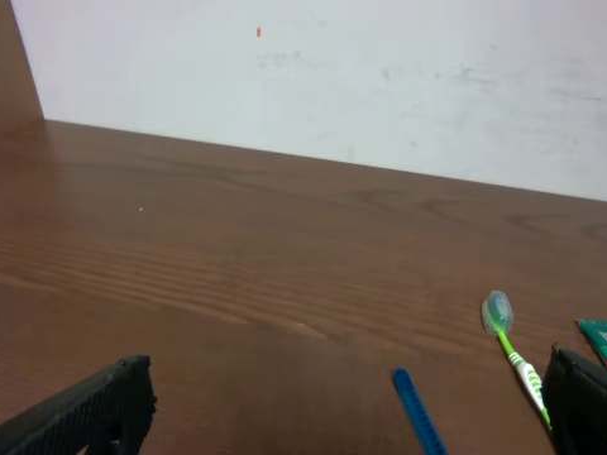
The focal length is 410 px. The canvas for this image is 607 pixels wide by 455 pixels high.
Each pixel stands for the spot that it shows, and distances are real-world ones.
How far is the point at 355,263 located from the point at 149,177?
11.70 inches

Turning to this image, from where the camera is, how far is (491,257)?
0.429 metres

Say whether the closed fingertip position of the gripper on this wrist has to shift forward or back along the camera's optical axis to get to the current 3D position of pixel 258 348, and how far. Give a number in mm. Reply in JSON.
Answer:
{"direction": "forward", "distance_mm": 219}

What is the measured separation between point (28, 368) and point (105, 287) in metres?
0.086

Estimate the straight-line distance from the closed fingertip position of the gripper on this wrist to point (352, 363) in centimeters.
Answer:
22.1

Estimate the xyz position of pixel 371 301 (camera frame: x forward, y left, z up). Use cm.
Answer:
(36.3, -6.1, -6.6)

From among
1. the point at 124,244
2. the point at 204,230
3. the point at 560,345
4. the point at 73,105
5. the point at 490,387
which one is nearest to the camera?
the point at 490,387

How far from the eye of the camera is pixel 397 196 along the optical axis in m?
0.535

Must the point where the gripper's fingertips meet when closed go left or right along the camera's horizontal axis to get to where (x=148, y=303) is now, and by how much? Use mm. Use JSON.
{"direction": "left", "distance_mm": 134}

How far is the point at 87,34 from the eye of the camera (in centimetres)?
60.8

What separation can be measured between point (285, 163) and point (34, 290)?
0.347m

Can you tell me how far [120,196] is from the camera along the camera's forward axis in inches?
19.55

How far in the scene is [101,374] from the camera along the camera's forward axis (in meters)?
0.086

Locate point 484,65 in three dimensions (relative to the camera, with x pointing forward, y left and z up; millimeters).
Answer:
(510, -235, 210)

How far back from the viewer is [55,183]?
0.515 meters

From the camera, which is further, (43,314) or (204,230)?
(204,230)

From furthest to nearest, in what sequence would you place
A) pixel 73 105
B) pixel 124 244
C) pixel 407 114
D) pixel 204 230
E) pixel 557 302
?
pixel 73 105
pixel 407 114
pixel 204 230
pixel 124 244
pixel 557 302

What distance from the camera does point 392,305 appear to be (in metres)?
0.359

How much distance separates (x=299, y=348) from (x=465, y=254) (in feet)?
0.730

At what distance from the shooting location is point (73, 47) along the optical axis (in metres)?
0.622

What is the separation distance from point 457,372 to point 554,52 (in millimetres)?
426

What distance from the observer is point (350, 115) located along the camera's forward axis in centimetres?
58.3

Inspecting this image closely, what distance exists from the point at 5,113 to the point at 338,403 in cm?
64.2

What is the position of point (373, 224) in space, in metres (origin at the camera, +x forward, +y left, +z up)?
(0.473, -0.082, 0.004)

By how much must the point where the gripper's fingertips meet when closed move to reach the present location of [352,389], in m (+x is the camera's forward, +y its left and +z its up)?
(0.190, -0.027, -0.080)

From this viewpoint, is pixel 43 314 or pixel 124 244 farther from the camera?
pixel 124 244

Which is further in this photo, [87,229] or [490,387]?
[87,229]
